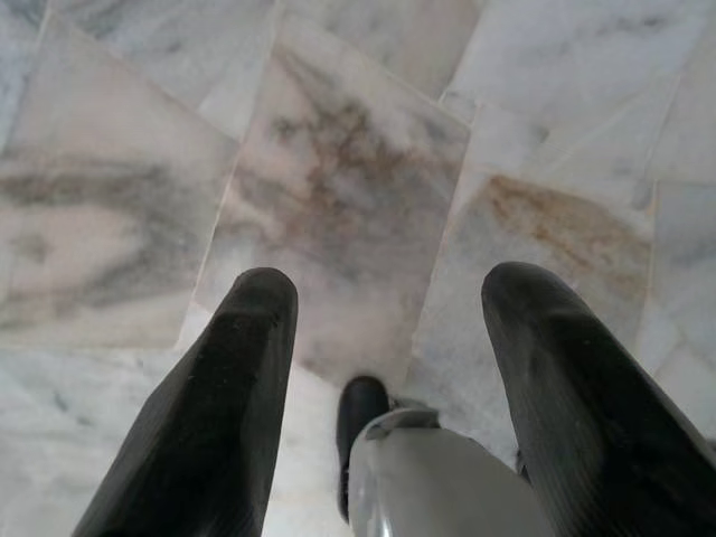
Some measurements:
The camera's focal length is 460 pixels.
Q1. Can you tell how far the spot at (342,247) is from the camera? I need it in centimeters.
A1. 63.3 centimeters

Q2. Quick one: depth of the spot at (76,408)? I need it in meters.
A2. 0.612 meters

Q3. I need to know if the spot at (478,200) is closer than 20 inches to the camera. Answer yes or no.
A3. No

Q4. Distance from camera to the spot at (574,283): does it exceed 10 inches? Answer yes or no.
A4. Yes

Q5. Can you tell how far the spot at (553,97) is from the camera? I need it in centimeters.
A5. 65.9 centimeters

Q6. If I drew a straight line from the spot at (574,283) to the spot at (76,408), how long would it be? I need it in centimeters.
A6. 71.1 centimeters

